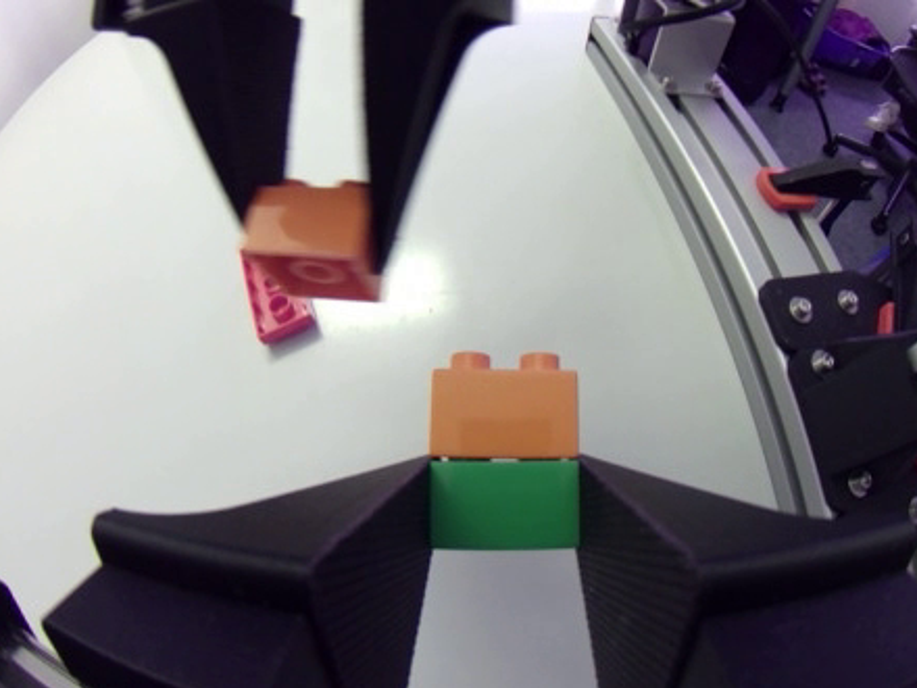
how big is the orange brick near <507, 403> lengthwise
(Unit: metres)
about 0.032 m
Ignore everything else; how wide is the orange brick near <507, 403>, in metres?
about 0.019 m
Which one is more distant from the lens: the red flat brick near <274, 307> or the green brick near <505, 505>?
the red flat brick
